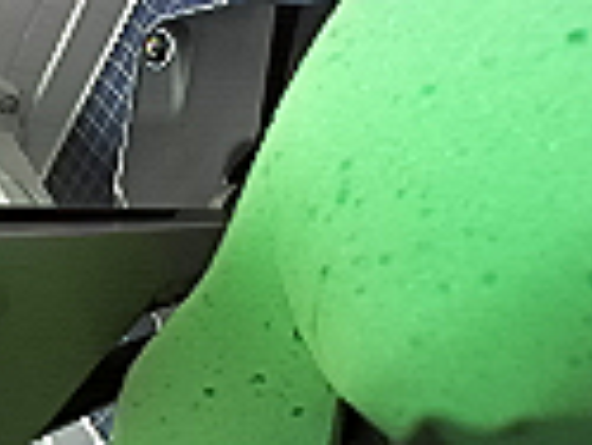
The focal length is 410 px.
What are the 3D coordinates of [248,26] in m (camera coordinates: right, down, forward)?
(-0.060, -0.250, 0.529)

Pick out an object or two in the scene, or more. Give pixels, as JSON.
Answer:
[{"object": "sponge", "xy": [485, 201]}]

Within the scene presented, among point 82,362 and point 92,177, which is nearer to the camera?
point 82,362

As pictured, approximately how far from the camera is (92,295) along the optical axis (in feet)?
0.482

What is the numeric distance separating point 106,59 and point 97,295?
3.561 ft

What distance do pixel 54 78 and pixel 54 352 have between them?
1.094 metres

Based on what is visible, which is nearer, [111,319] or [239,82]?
[111,319]

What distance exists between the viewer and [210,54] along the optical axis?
1.808ft

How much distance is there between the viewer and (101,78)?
1.059 metres

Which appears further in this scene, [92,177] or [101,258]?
[92,177]

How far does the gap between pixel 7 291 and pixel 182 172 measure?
1.456ft

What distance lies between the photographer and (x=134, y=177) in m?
0.595

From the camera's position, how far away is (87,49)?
1036 mm

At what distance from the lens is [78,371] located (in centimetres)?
14.6

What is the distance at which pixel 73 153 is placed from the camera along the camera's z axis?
3.655 feet

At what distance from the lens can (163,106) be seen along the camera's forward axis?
581 millimetres

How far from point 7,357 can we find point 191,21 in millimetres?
549

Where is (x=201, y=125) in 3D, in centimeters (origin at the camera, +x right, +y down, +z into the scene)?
(-12.5, -12.8, 54.8)
